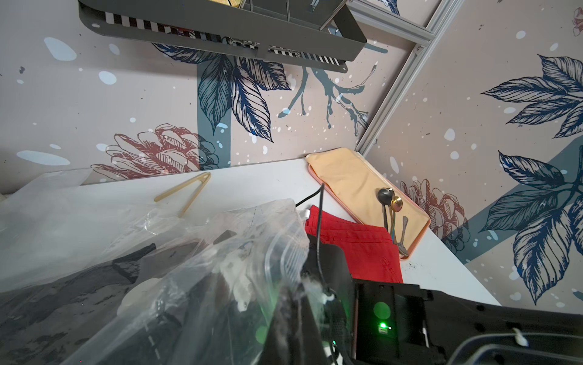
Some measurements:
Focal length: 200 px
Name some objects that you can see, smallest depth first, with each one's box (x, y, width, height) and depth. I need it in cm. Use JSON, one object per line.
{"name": "gray metal basket", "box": [79, 0, 288, 73], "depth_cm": 24.6}
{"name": "red cloth", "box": [305, 206, 98, 77], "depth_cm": 49.4}
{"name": "orange tray", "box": [308, 152, 122, 109], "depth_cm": 58.2}
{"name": "spoon", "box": [390, 196, 13, 47], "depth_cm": 66.8}
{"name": "spoon", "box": [377, 188, 17, 44], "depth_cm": 67.3}
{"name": "yellow cloth", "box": [305, 148, 124, 101], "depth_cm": 71.2}

